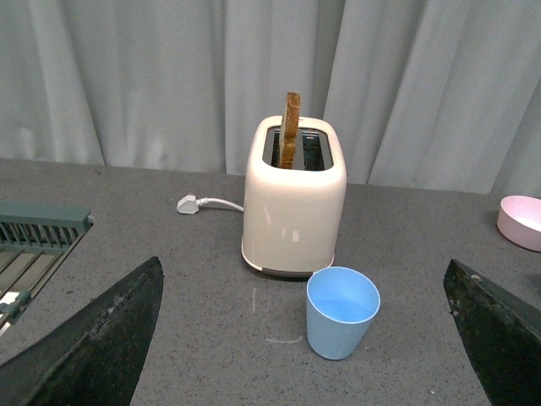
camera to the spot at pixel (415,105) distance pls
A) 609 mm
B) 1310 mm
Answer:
A
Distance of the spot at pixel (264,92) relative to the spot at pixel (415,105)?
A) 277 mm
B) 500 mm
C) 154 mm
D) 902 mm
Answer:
A
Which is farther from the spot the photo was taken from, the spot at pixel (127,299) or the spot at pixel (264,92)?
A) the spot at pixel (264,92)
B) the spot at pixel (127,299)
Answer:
A
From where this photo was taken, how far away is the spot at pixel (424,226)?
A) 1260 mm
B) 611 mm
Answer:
B
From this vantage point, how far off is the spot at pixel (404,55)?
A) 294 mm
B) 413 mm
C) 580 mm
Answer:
C
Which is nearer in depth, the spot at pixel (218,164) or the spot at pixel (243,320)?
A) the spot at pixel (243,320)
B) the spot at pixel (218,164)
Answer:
A
